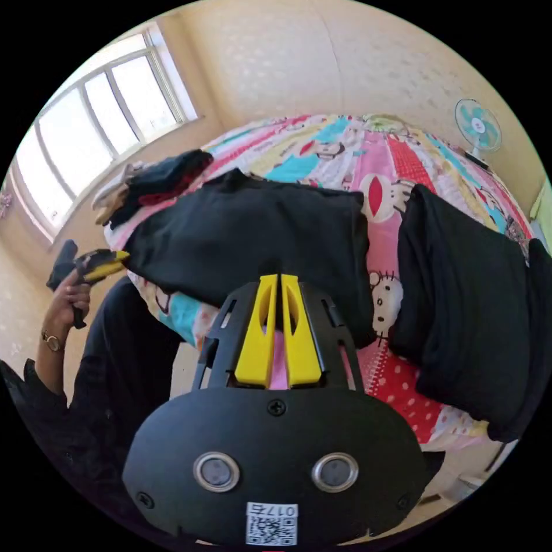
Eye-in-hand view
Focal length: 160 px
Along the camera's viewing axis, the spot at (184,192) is 478 mm out.
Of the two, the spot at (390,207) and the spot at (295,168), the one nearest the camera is the spot at (390,207).
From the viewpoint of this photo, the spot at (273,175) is 381 mm away.
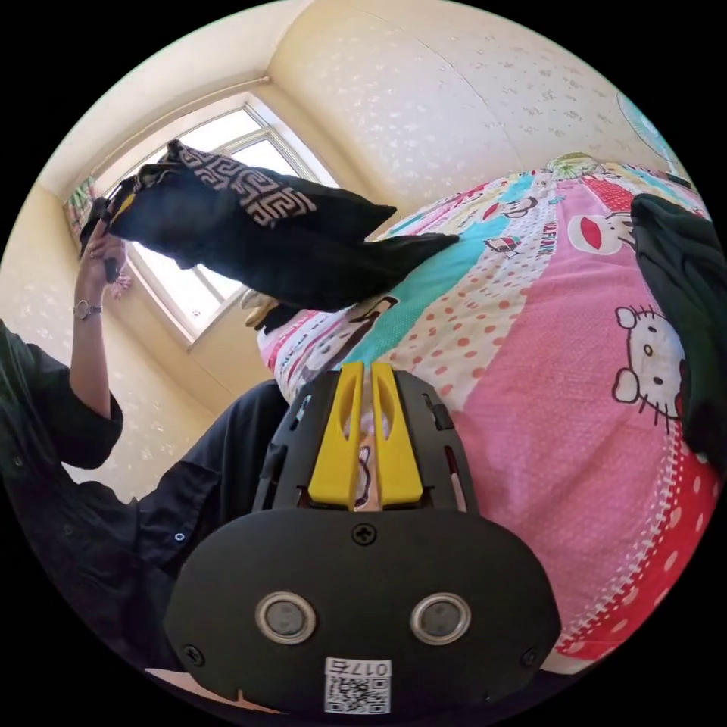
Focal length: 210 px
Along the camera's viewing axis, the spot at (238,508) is 230 mm out.
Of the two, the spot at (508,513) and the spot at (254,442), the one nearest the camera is the spot at (508,513).
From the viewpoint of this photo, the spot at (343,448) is 73 mm away.
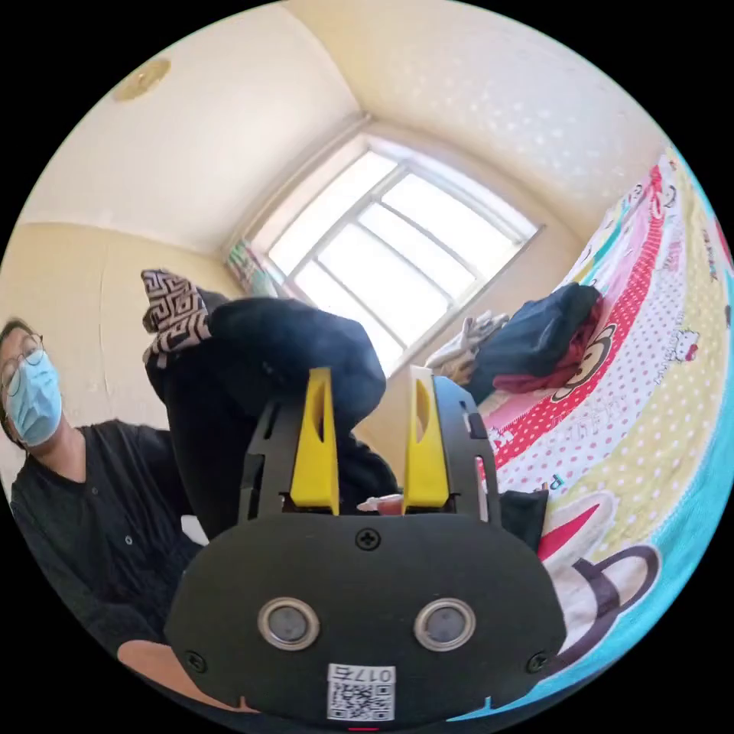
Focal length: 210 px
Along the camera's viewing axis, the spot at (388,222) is 1575 mm out.
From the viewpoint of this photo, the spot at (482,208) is 1276 mm away.
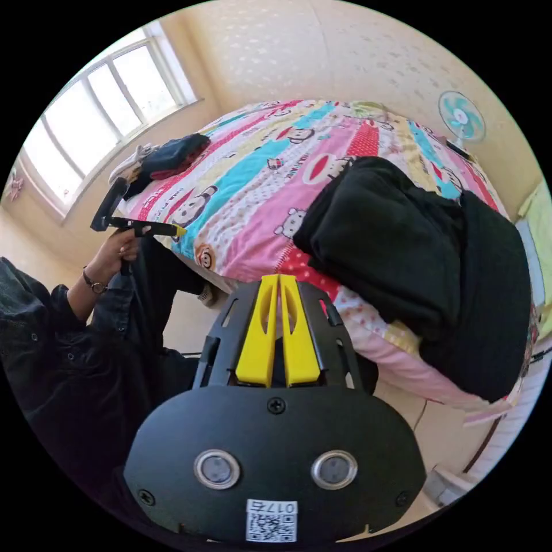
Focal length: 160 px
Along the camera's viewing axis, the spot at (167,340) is 988 mm out.
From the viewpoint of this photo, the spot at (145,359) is 260 mm away.
